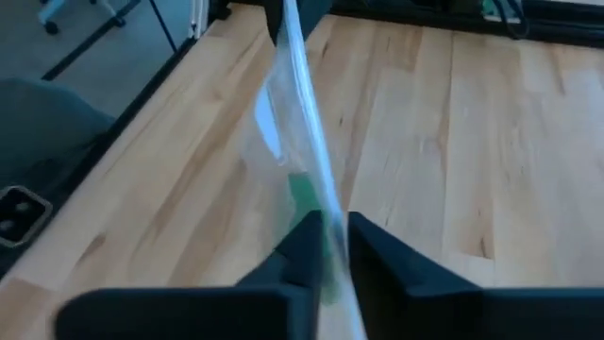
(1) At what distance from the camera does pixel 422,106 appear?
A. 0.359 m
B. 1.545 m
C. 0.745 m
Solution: A.
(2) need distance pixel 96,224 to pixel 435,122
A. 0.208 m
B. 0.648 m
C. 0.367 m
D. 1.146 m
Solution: C.
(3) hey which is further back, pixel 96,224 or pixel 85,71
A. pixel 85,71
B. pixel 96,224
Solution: A.
